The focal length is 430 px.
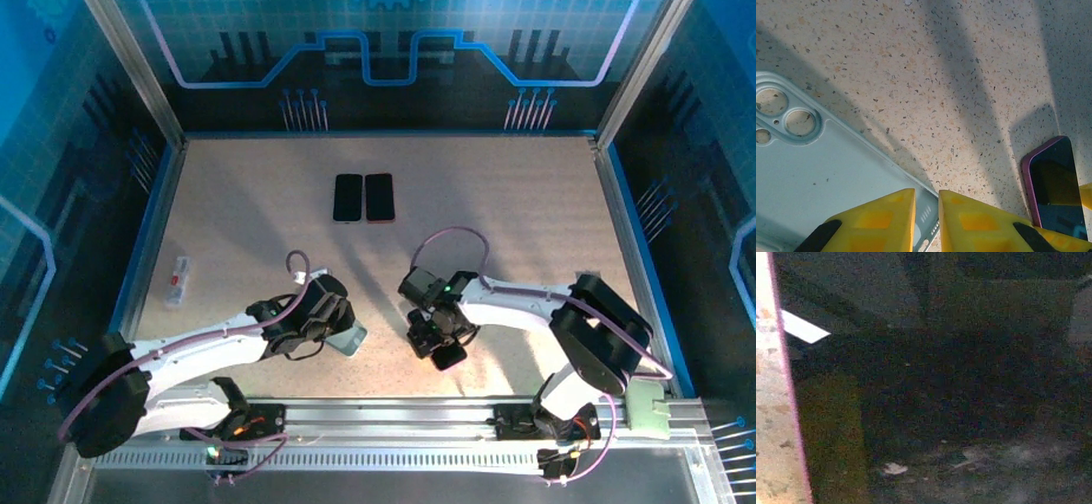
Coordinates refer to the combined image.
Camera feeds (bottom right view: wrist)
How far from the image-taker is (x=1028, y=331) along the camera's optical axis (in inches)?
2.91

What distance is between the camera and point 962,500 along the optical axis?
0.088 meters

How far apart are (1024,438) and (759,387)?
0.051 metres

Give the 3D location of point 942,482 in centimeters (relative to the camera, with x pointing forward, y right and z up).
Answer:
(8.7, 0.4, -2.1)

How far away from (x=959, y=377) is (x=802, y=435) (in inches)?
1.31

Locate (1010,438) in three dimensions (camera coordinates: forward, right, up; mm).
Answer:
(82, 17, -12)

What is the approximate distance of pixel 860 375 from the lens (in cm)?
8.1

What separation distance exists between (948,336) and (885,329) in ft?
0.037

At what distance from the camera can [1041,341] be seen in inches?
2.92

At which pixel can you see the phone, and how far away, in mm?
[1009,388], 78 mm

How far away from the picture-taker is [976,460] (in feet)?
0.277

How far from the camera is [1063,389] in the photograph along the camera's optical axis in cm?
7.7

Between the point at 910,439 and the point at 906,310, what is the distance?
2.5cm

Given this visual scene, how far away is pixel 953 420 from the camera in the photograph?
0.082m

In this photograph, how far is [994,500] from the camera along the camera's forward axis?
8.7 centimetres
